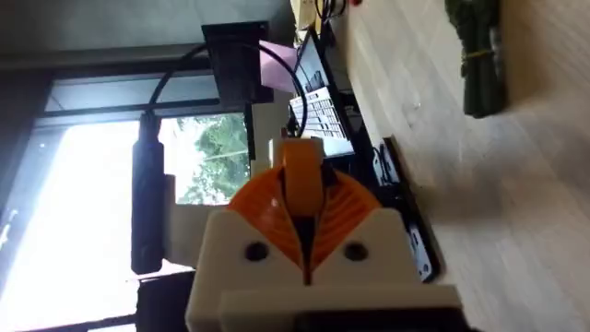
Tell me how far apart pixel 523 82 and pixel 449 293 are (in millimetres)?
211

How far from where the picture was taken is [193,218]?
32.2cm

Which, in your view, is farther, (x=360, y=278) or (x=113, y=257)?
(x=113, y=257)

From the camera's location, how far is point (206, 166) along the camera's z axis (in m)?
3.60

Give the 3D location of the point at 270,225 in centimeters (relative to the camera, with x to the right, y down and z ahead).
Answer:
(-1.1, 2.5, 13.2)

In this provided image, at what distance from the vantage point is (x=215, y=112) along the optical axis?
387.8 cm

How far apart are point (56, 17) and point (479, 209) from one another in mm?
3942

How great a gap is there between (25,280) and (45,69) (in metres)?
2.11

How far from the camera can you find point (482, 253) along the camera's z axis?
0.30m

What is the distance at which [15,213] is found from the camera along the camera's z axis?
292.3cm

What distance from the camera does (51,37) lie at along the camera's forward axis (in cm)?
325.3

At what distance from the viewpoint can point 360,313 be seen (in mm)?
87

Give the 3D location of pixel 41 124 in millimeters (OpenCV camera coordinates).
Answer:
(-2665, -390, 3498)

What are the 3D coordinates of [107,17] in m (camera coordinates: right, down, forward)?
(-1.830, -1.381, 3.221)

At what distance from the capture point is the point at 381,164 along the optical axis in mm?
516

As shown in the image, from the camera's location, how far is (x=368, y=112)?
1.926 ft

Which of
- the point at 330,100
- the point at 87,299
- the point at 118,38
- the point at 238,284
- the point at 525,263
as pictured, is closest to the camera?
the point at 238,284

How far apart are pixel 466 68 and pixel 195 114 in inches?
151.28

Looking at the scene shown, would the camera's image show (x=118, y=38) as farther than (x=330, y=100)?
Yes

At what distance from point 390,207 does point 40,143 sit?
4.01 meters

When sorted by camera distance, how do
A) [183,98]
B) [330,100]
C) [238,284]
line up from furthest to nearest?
1. [183,98]
2. [330,100]
3. [238,284]

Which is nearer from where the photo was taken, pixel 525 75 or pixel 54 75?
pixel 525 75

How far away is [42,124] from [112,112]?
0.67 metres
